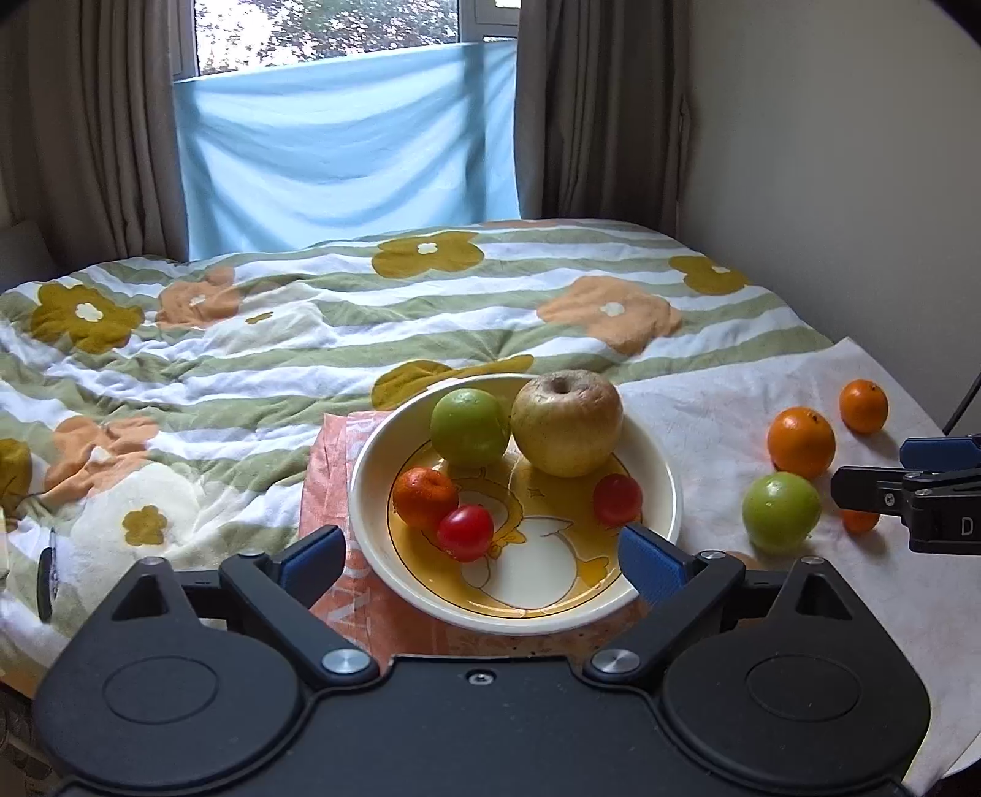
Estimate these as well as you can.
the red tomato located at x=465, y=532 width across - 32 mm
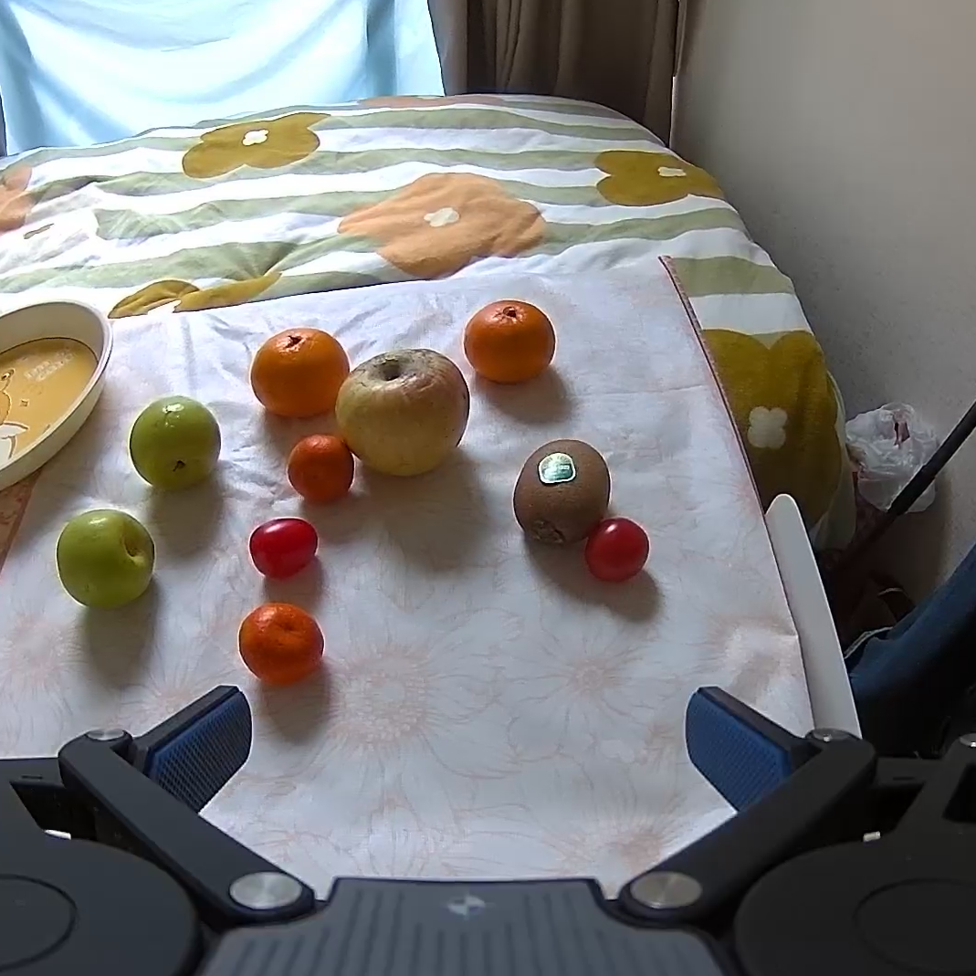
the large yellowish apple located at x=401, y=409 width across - 70 mm
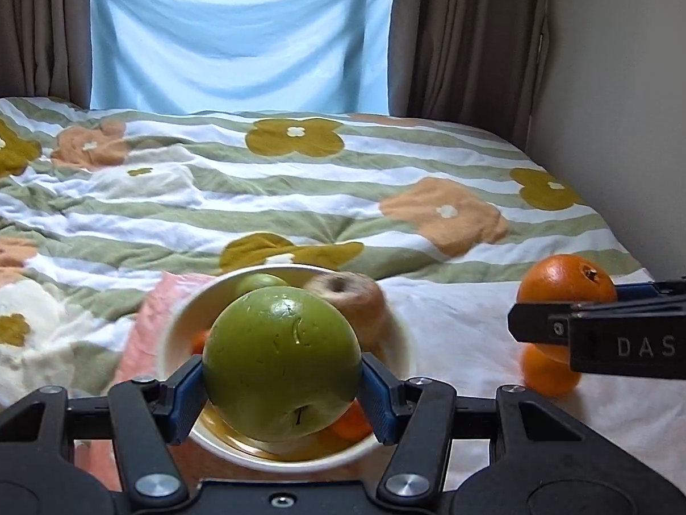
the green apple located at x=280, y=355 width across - 48 mm
